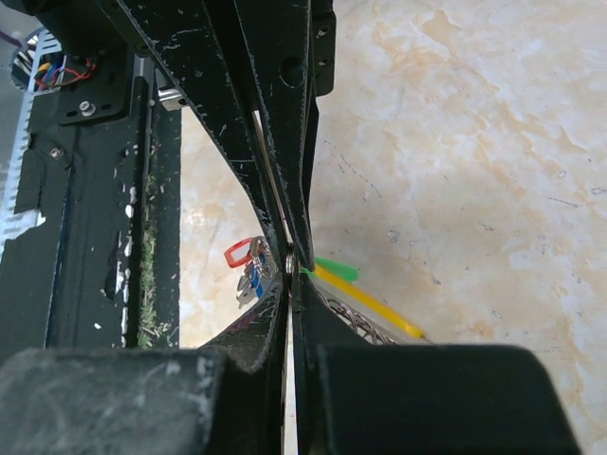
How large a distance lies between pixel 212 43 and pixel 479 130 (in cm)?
24.8

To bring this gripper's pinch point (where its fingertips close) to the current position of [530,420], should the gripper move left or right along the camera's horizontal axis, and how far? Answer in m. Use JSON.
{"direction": "right", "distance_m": 0.023}

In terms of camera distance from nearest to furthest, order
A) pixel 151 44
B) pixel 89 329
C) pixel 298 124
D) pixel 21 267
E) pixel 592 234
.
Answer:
pixel 151 44 < pixel 298 124 < pixel 592 234 < pixel 89 329 < pixel 21 267

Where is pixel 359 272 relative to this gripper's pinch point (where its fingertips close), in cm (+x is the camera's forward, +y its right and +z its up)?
(11.5, 4.4, -1.0)

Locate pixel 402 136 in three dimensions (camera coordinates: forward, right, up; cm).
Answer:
(29.6, 7.9, 7.6)

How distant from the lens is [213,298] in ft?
0.903

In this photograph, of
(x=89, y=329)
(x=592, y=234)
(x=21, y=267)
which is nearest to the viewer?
(x=592, y=234)

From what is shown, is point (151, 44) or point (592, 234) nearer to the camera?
point (151, 44)

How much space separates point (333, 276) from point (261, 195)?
0.145 m

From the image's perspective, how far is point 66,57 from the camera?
14.57 inches

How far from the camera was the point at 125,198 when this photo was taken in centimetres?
31.7

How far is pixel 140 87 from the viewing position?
35.8 cm

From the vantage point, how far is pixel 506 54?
1.006ft

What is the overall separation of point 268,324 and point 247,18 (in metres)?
0.081

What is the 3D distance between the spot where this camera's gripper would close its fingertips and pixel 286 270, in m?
0.005

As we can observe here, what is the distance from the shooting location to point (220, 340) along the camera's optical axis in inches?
3.20

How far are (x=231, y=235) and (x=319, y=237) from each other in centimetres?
6.9

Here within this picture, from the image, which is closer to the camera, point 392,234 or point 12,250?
point 392,234

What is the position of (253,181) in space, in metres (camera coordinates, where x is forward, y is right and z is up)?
(0.130, -0.017, 0.017)

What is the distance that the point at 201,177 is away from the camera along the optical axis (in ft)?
1.027

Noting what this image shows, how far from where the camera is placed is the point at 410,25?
33.4 centimetres

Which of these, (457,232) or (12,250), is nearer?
(457,232)

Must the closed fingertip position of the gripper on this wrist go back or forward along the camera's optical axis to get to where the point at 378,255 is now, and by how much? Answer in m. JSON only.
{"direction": "forward", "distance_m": 0.117}

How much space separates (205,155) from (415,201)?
0.587 feet

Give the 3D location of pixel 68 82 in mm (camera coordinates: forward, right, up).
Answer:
(356, -227, 143)

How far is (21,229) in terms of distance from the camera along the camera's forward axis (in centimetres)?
31.5

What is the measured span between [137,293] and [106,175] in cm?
11.1
